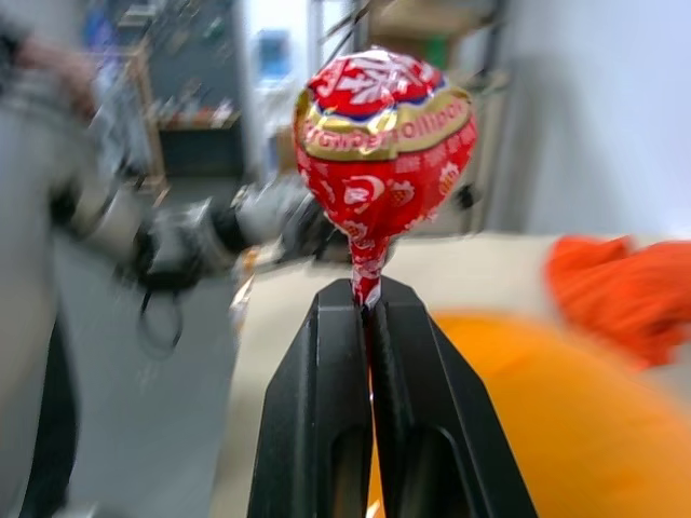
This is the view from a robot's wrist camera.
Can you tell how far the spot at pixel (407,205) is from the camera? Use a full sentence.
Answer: In camera coordinates, the spot at pixel (407,205) has a depth of 78 mm.
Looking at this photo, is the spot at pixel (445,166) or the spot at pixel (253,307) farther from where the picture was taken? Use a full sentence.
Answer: Of the two, the spot at pixel (445,166) and the spot at pixel (253,307), the farther is the spot at pixel (253,307).
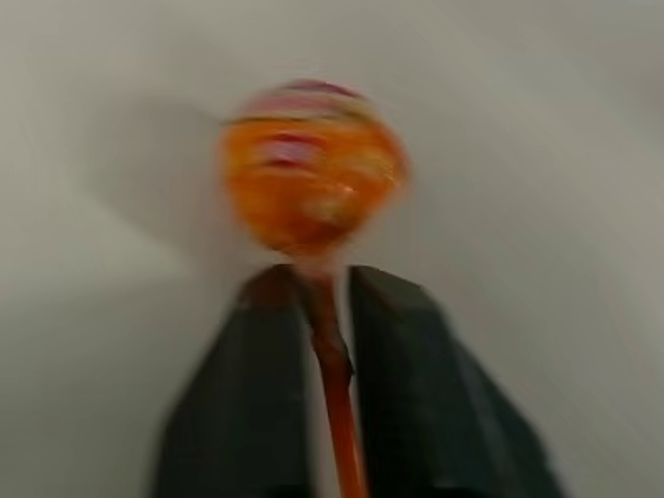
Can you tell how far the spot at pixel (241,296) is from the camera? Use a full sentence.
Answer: In camera coordinates, the spot at pixel (241,296) has a depth of 87 mm.
